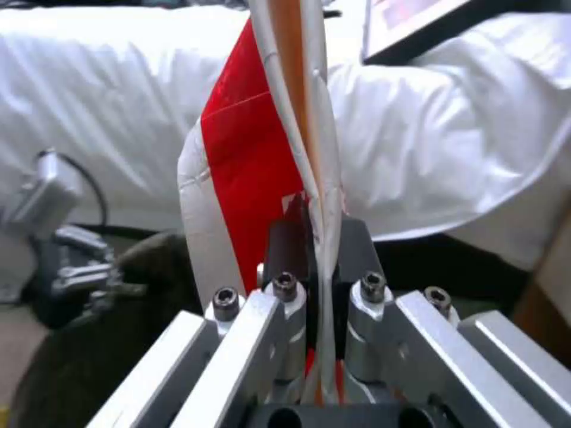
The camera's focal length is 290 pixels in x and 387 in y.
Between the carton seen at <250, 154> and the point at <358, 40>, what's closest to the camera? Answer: The nearer one is the carton seen at <250, 154>.
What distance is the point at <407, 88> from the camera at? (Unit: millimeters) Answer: Approximately 445 mm.
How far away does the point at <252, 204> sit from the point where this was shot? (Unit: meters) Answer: About 0.154 m.
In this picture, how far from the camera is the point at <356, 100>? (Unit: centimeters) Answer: Close to 44.6 cm.
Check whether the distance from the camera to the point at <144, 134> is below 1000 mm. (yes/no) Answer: yes
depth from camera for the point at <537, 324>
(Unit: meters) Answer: The point at <537, 324> sits about 0.576 m away.
